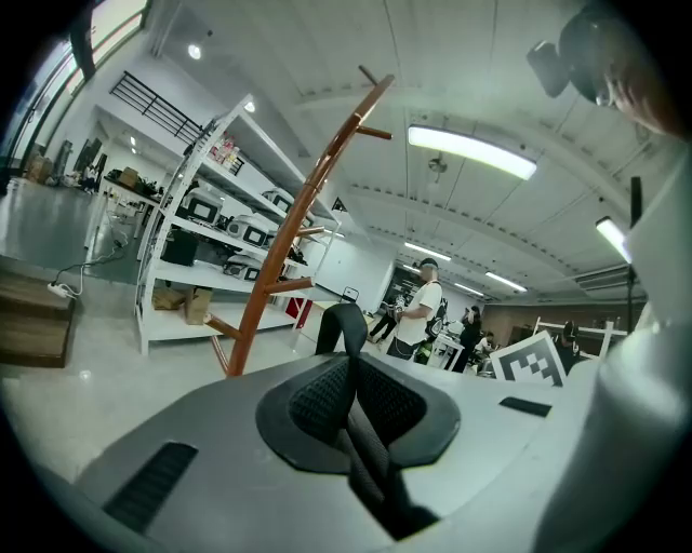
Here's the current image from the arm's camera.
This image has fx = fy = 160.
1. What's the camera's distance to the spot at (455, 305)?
5.42m
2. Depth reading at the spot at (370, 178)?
2.67m
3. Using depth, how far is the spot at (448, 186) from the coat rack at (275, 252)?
2.63m
